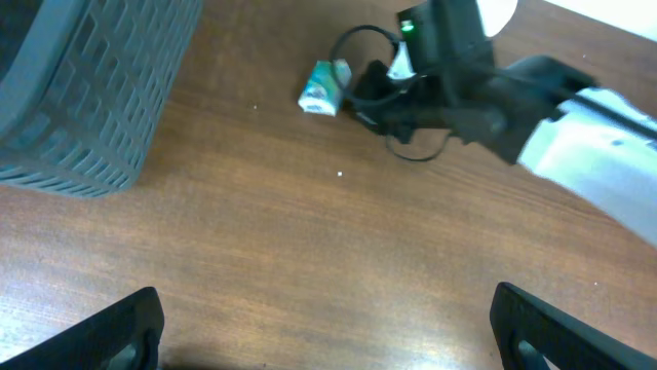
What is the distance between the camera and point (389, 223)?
1.549 ft

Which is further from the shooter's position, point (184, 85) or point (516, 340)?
point (184, 85)

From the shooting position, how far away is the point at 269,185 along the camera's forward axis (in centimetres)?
45.0

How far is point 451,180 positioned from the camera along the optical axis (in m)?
0.51

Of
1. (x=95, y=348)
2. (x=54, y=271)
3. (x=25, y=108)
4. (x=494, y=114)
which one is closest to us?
(x=95, y=348)

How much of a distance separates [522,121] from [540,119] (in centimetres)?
1.3

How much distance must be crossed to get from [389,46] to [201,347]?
20.04 inches

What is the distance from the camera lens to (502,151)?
0.888ft

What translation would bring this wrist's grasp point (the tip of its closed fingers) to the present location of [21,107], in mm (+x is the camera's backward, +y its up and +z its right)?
(-88, 77, -170)

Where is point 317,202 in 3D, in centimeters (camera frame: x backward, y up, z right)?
(-45.7, -2.3, -1.7)

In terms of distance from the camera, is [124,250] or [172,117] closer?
[124,250]

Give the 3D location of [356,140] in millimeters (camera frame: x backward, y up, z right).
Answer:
(-491, 67, 39)

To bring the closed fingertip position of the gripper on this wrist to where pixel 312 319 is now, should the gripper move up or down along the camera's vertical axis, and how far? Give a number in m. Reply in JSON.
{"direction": "down", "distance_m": 0.135}

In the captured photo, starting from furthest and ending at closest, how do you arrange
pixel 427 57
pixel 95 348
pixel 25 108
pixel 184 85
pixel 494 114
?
pixel 184 85
pixel 427 57
pixel 494 114
pixel 25 108
pixel 95 348

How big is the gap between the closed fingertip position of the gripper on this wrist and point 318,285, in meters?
0.35

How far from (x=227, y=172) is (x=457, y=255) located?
34.4cm

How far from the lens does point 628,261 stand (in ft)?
1.77

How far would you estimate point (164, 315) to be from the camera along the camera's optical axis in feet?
1.28

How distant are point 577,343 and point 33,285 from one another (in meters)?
0.49

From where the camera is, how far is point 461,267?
18.85 inches

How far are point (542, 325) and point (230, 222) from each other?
396 millimetres

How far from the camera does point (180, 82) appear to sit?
0.46m

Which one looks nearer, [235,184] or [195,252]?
[195,252]

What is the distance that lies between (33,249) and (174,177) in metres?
0.17

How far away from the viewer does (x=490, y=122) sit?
25.7cm

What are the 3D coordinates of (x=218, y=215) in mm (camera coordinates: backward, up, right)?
(-428, -38, -143)

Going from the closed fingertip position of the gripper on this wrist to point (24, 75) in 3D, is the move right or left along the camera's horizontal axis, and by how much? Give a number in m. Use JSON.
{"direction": "left", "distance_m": 0.170}
